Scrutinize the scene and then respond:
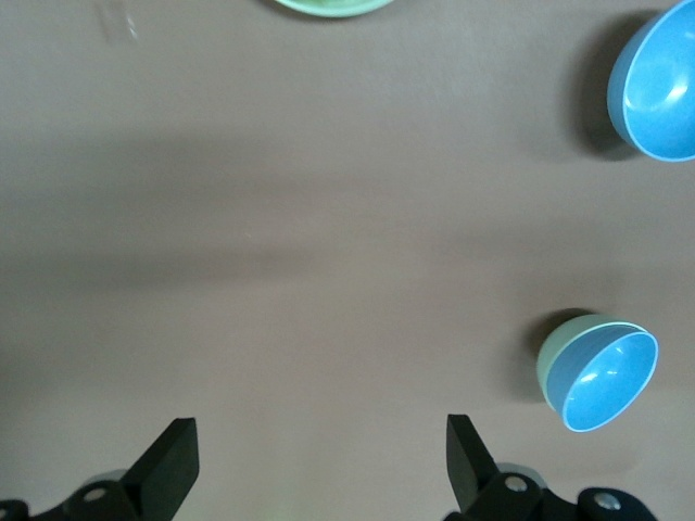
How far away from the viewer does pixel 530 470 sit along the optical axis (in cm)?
61.4

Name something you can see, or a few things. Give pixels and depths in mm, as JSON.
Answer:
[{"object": "green bowl", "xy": [547, 355], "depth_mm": 484}, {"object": "blue bowl", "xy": [608, 378], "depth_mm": 502}]

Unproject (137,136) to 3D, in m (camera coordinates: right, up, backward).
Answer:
(-0.192, 0.116, -0.375)

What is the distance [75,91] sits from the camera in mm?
356

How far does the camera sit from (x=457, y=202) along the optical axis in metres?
0.434

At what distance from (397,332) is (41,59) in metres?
0.422

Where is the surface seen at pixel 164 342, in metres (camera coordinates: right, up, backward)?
(-0.205, -0.085, -0.460)

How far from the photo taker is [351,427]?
0.537 meters

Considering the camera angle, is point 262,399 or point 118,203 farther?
point 262,399

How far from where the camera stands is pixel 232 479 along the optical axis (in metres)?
0.550

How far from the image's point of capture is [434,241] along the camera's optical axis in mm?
449

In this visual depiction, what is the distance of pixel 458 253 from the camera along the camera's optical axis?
0.457m

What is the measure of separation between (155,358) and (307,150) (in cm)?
28.5

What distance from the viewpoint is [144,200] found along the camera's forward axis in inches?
15.67

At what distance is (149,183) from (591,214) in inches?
17.98

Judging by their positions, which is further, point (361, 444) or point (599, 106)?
point (361, 444)

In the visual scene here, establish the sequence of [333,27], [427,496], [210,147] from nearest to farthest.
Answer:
[333,27], [210,147], [427,496]

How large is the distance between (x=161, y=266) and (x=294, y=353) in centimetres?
17.3
